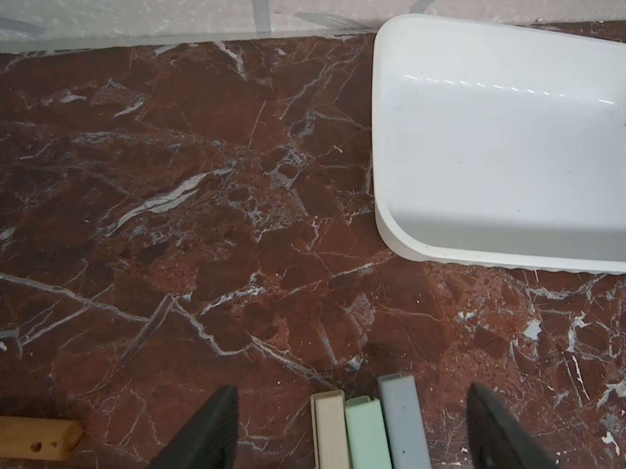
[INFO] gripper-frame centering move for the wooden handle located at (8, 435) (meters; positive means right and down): [-0.23, 0.14]
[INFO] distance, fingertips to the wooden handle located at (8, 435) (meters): 0.28
